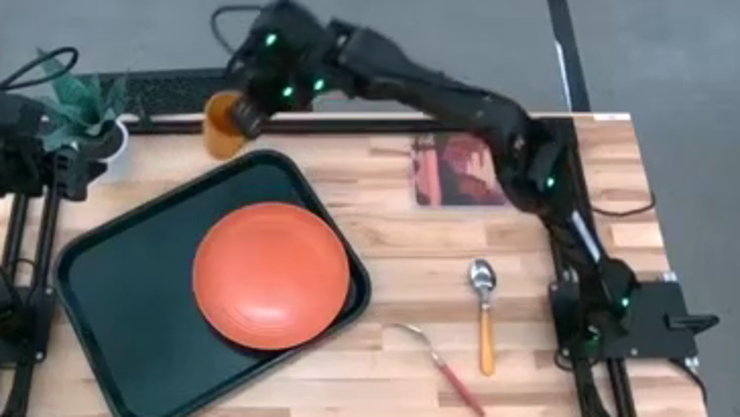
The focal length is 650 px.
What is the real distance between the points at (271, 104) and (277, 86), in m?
0.038
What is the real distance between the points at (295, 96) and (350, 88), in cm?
11.6
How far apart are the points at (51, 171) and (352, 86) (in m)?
0.358
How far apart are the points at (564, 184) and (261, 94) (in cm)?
41.1
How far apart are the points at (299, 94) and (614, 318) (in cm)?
54.1
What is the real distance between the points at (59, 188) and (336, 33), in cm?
37.4
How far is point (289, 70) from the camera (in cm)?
85.2
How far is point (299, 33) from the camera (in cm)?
78.4
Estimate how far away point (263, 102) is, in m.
0.888
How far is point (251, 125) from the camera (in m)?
0.865
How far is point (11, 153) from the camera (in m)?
0.716
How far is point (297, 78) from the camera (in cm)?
84.1
